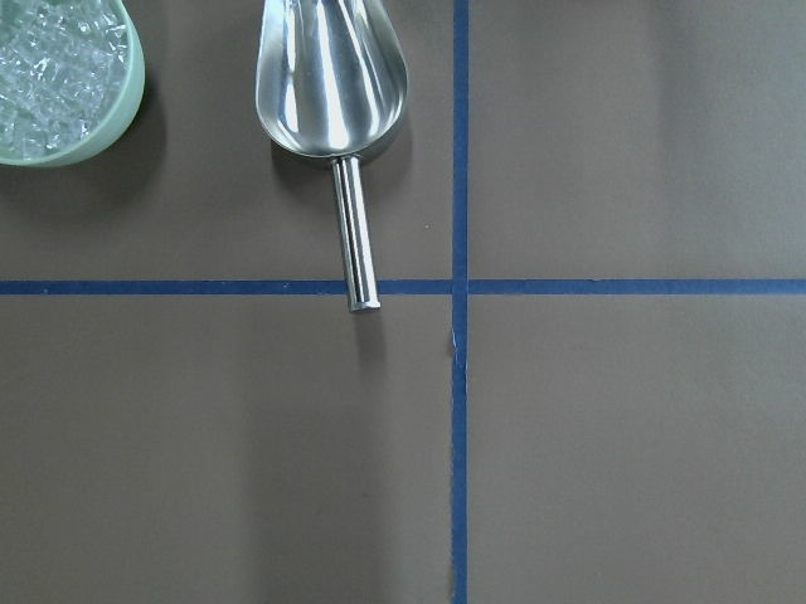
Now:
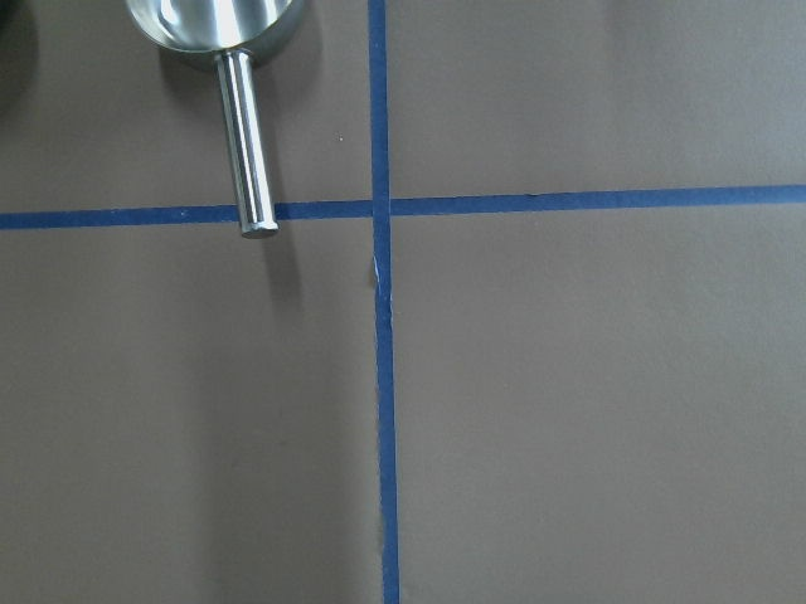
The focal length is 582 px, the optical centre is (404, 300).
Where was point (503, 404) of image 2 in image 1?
[565, 466]
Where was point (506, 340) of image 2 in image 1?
[569, 408]
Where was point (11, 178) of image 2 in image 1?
[137, 250]
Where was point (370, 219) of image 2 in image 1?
[450, 296]
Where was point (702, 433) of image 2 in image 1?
[745, 499]
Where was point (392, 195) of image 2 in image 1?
[470, 276]
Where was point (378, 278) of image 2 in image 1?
[455, 349]
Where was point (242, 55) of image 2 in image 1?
[353, 159]
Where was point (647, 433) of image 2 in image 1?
[696, 497]
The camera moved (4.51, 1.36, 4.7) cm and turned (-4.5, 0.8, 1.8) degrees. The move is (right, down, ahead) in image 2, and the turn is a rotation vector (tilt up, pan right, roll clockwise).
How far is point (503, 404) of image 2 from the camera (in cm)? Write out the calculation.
Match in image 1: (565, 466)
Lens distortion: small
Corrected for the turn = (565, 466) rotated by (4.5, -0.8, -1.8) degrees = (558, 412)
Parallax in x = 558 − 503 = 55 px
Pixels from centre = 558 − 404 = 154 px
Depth = (focal length × move right − pixels from centre × move ahead) ÷ parallax = (582 × 4.51 − 154 × 4.7) ÷ 55 = (2624.82 − 723.8) ÷ 55 = 1901.02 ÷ 55 = 34.6 cm
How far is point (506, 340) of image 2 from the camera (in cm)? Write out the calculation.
Match in image 1: (569, 408)
Lens distortion: small
Corrected for the turn = (569, 408) rotated by (4.5, -0.8, -1.8) degrees = (561, 356)
Parallax in x = 561 − 506 = 55 px
Pixels from centre = 561 − 404 = 157 px
Depth = (focal length × move right − pixels from centre × move ahead) ÷ parallax = (582 × 4.51 − 157 × 4.7) ÷ 55 = (2624.82 − 737.9) ÷ 55 = 1886.92 ÷ 55 = 34.3 cm
